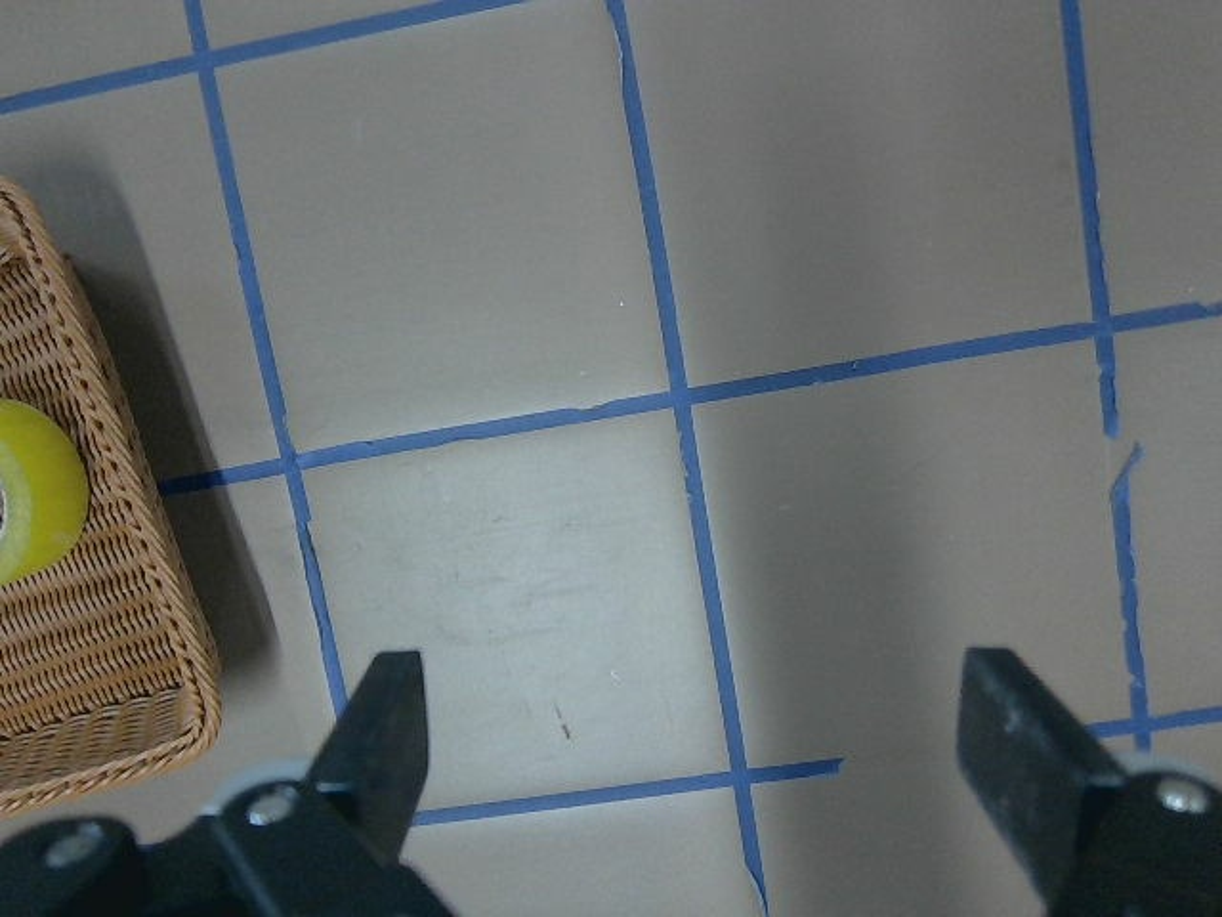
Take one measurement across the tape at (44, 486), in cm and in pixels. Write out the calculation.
Physical size ≈ 8.7 cm
Edge pixels: (43, 415), (43, 568)
Apparent size = 568 − 415 = 153 px
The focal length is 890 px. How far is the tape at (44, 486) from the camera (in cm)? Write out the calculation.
Depth = focal length × physical size / apparent size = 890 × 8.7 / 153 = 50.6 cm
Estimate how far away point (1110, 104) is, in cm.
48.1
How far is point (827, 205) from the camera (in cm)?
49.7
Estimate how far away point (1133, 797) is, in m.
0.10
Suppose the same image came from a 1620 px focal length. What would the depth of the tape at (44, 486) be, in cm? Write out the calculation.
Depth = focal length × physical size / apparent size = 1620 × 8.7 / 153 = 92.1 cm
